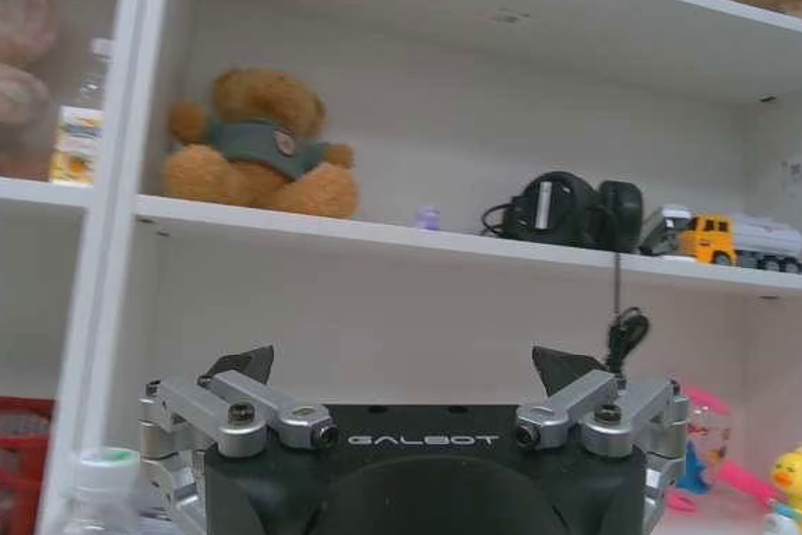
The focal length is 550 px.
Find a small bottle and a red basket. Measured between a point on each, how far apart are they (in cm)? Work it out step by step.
Small bottle: at (81, 119), depth ≈ 51.1 cm
Red basket: at (3, 443), depth ≈ 49.1 cm
Gap in the image plane ≈ 30.4 cm
Depth gap = 51.1 - 49.1 = 2.0 cm
Straight-line distance = sqrt(gap in the image plane^2 + depth gap^2) = sqrt(30.4^2 + 2.0^2) = 30.5 cm
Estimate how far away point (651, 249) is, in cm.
75.5
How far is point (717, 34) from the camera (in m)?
0.744
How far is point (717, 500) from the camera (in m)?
0.841
